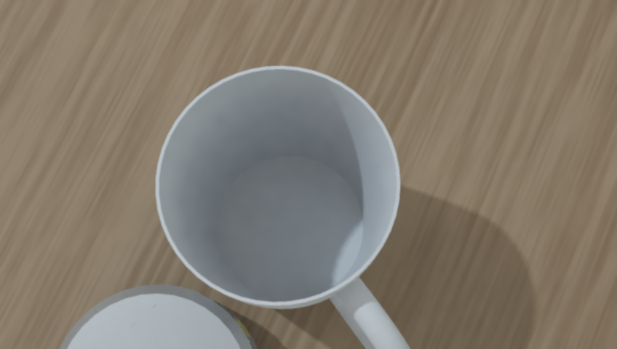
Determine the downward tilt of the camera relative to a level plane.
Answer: 77 deg
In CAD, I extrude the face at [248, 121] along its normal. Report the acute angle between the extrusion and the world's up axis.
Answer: 86 deg
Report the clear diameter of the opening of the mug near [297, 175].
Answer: 78 mm
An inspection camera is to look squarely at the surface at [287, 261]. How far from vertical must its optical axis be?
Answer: 0 deg
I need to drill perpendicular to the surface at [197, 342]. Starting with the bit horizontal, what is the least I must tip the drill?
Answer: 90 deg
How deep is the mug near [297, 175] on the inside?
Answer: 96 mm
